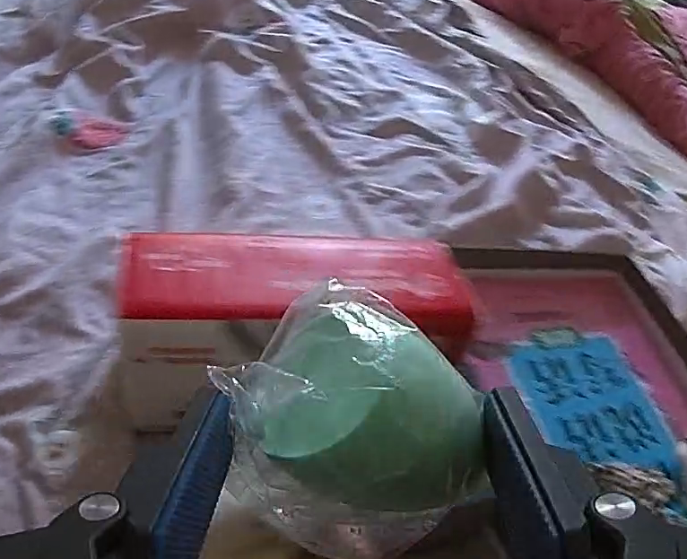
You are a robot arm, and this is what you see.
Input: From the camera's point of view, which is nearer: pixel <34, 504> or pixel <298, 434>?
Output: pixel <298, 434>
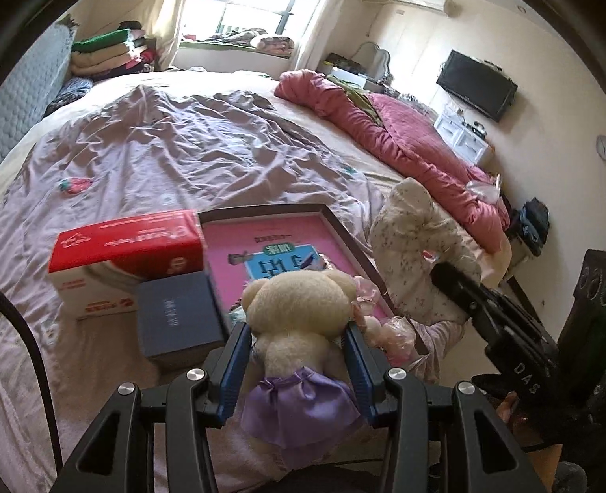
Input: From the camera's point of view, which is nearer: pixel <203, 390> or pixel <437, 352>?
Output: pixel <203, 390>
